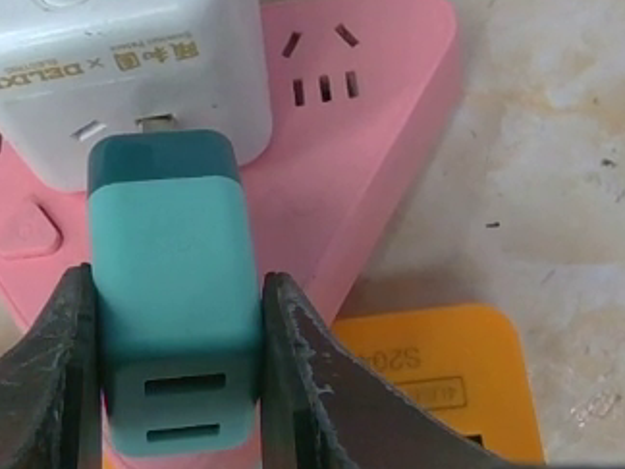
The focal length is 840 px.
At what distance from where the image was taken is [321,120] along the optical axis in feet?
0.63

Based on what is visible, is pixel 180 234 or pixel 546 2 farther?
pixel 546 2

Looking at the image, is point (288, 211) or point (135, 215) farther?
point (288, 211)

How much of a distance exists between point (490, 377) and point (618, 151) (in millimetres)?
77

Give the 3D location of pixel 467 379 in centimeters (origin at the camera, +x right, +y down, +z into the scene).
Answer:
(3.5, 3.3, 19.8)

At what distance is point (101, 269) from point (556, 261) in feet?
0.47

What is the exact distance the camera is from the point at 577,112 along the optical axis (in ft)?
0.77

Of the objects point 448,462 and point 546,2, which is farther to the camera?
point 546,2

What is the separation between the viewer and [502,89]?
23.4cm

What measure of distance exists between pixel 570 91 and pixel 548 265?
4.7 cm

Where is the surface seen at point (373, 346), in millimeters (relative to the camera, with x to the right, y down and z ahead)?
(14, 26, 203)

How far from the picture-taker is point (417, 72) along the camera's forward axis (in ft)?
0.64

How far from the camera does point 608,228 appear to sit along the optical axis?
233 mm

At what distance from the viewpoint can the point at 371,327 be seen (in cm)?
20.4

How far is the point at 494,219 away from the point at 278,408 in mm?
140

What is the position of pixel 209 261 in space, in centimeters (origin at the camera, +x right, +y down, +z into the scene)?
(-1.6, 0.4, 13.1)

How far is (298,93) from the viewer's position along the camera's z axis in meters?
0.20

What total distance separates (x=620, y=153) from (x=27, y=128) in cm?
15.6

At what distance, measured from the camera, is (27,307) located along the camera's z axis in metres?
0.19

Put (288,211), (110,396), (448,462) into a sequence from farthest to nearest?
(288,211)
(110,396)
(448,462)

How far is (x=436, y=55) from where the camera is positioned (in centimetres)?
19.8

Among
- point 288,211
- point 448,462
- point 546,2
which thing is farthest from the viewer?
point 546,2

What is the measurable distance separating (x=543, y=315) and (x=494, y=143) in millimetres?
48
